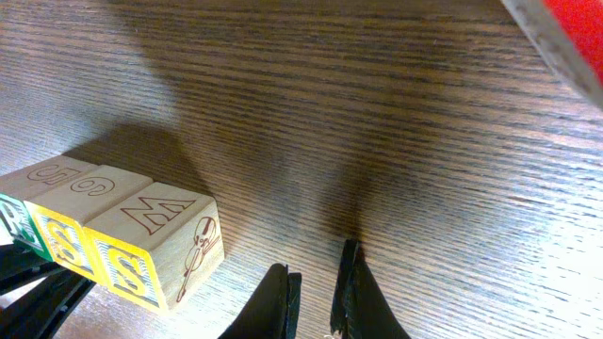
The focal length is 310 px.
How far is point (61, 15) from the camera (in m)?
0.10
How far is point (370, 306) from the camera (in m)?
0.06
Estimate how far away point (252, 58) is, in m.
0.08
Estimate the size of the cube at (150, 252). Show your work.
Real size ~ 4.3 cm
Endpoints: (105, 279), (216, 215)
Size in pixels = sqrt((216 - 105)**2 + (279 - 215)**2) = 128 px
